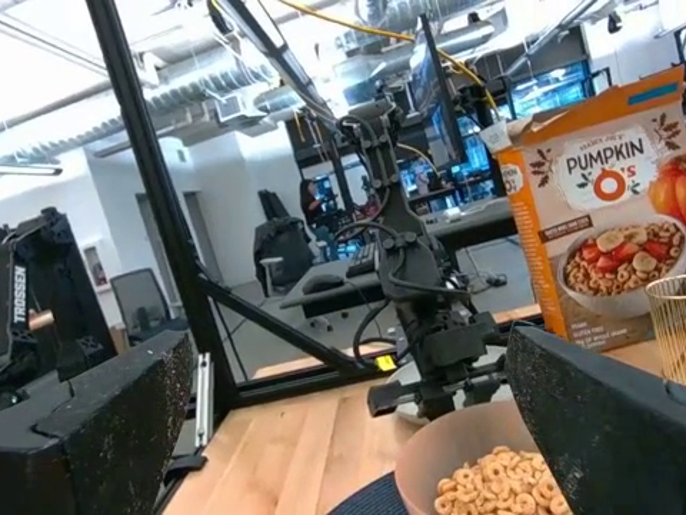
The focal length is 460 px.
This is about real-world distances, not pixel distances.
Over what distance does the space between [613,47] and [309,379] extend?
602.8 centimetres

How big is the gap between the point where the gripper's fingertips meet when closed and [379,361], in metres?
0.651

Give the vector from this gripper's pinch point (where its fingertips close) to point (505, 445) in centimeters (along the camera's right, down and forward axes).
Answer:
(13.4, 14.0, 29.0)

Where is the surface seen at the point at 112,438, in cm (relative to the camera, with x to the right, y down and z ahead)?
(-3.5, 2.7, 6.7)

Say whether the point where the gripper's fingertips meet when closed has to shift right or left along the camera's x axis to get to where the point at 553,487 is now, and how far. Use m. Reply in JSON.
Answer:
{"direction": "right", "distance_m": 0.149}

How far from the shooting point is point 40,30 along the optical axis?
3.676 m

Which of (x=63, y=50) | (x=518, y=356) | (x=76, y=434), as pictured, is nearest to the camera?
(x=76, y=434)

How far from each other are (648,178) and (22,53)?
4858 mm

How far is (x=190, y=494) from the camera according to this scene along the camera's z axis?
0.543 meters

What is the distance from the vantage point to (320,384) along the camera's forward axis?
753mm

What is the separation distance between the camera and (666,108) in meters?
0.593

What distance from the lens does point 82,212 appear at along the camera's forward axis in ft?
16.378

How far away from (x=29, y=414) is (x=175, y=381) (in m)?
0.030

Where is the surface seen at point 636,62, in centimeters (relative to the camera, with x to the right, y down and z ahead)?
(315.9, -210.5, 519.3)

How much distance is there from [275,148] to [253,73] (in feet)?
3.549

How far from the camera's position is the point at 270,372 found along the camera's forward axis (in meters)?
0.892

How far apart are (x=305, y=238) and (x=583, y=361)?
4.257 m

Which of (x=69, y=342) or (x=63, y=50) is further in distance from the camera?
(x=63, y=50)

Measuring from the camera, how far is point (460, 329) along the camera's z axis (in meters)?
0.459

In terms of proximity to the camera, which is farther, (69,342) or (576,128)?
(69,342)

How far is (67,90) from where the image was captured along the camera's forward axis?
14.824ft

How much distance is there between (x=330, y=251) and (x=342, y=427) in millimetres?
3923

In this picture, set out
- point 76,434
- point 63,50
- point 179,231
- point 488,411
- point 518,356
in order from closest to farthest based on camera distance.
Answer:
point 76,434 → point 518,356 → point 488,411 → point 179,231 → point 63,50

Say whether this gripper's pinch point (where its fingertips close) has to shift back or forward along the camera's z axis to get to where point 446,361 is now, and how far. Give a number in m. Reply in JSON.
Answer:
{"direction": "forward", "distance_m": 0.354}

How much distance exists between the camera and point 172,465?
0.608m

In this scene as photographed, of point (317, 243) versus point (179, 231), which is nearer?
point (179, 231)

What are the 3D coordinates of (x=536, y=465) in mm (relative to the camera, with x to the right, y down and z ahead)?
(145, 156, 356)
